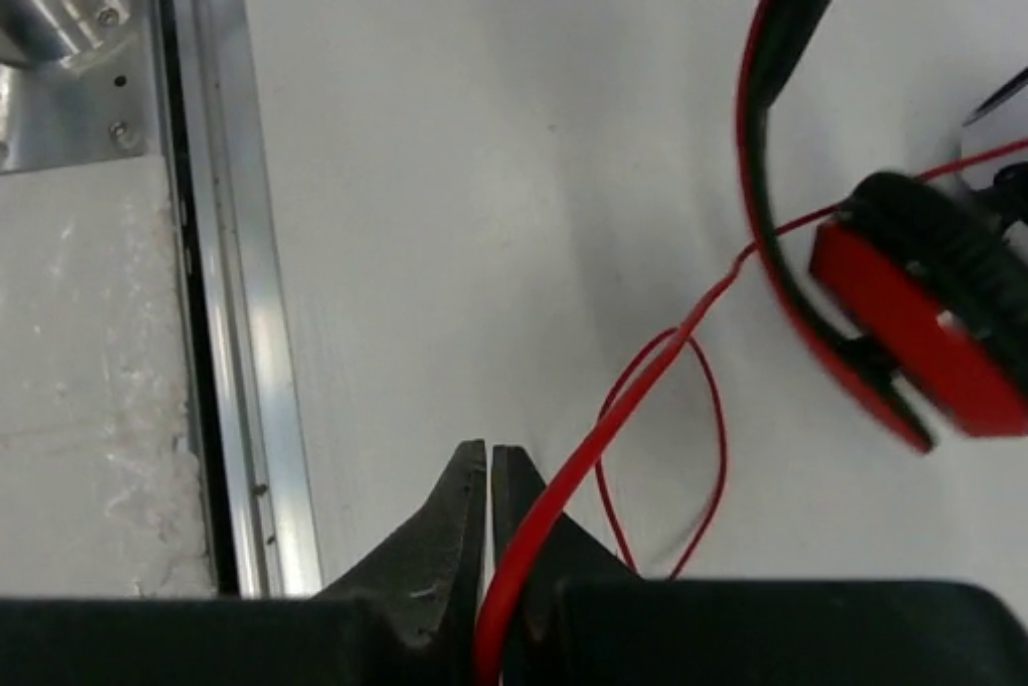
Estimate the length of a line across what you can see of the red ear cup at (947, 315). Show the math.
True size ≈ 4.2 cm
Endpoints: (900, 363), (1011, 252)
Apparent size = √((1011 - 900)² + (363 - 252)²) = 157 px
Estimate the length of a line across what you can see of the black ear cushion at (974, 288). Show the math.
True size ≈ 2.2 cm
Endpoints: (951, 311), (1011, 252)
Apparent size = √((1011 - 951)² + (311 - 252)²) = 84 px
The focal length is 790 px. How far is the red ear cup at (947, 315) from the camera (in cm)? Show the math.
Distance = focal length · true size / apparent size = 790 · 4.2 / 157 = 21.1 cm
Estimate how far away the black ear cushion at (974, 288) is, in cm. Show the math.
Distance = focal length · true size / apparent size = 790 · 2.2 / 84 = 20.7 cm
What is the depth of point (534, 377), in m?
0.378
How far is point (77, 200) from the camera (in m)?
0.375
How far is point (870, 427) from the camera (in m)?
0.383
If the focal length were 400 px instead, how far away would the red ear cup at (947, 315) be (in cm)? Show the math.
Distance = focal length · true size / apparent size = 400 · 4.2 / 157 = 10.7 cm
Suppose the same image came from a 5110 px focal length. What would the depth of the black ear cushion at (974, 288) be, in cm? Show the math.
Distance = focal length · true size / apparent size = 5110 · 2.2 / 84 = 133.8 cm
